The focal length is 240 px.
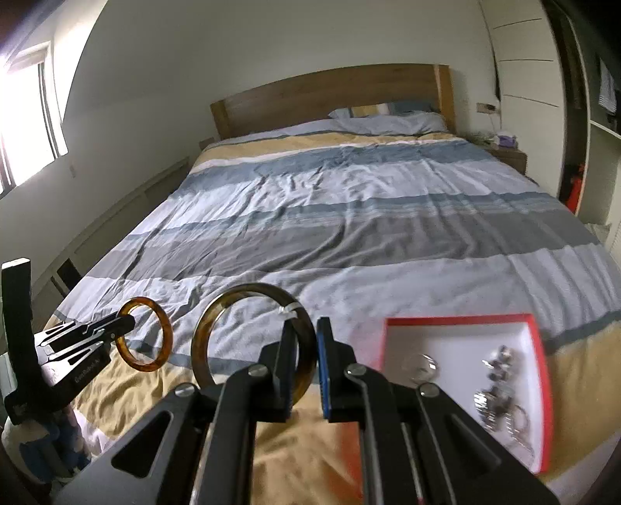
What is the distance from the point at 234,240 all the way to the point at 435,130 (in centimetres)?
132.7

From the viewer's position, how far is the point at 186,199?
970 millimetres

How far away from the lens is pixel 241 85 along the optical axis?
1.444m

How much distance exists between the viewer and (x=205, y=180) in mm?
1154

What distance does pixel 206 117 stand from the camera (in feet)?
5.393

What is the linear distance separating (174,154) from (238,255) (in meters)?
1.879

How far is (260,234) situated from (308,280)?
0.705 feet

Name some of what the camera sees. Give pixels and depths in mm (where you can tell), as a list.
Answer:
- red-rimmed tray [458,321]: 236 mm
- darker olive-brown bangle [254,342]

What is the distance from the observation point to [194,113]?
1.619 meters

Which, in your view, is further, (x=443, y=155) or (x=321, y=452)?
(x=443, y=155)

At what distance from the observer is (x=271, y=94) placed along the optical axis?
1.445 metres

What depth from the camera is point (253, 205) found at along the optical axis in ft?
2.293

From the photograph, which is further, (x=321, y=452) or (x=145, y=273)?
(x=145, y=273)

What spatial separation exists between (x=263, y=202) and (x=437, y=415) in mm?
712

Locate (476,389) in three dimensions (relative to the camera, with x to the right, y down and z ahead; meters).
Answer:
(0.192, 0.146, 0.190)

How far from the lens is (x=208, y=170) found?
124.6 cm

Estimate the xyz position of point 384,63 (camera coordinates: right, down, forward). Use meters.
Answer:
(0.540, -1.373, 1.166)

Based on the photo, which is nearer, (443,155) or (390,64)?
(443,155)
